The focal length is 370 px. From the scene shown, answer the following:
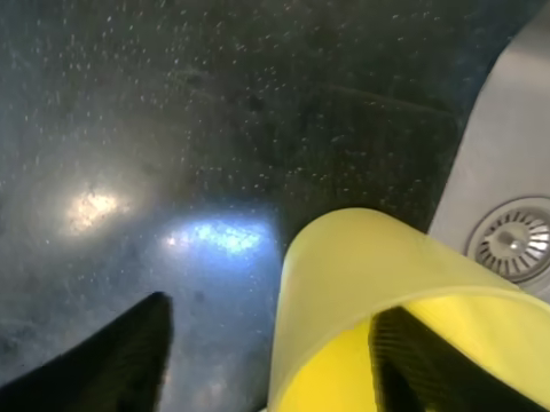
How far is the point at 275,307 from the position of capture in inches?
6.68

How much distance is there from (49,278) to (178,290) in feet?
0.182

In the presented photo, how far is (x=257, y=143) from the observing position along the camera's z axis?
5.93 inches

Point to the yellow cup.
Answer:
(383, 269)

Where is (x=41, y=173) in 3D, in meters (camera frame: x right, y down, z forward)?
(-0.094, -0.013, 0.144)

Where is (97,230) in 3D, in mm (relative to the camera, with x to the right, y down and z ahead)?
(-75, 10, 152)

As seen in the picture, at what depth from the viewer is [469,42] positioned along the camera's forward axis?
0.150 metres

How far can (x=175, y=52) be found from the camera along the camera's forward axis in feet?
0.454

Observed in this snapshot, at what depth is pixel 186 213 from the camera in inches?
6.08

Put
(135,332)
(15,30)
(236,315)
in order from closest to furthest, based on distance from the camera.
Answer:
1. (135,332)
2. (15,30)
3. (236,315)

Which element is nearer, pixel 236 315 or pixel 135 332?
pixel 135 332

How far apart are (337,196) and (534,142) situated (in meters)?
0.088

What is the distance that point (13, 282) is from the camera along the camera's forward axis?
154 mm

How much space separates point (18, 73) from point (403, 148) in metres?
0.154

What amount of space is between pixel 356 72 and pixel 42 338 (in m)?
0.179

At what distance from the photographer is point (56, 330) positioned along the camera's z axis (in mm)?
162

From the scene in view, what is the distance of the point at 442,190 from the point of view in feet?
0.538
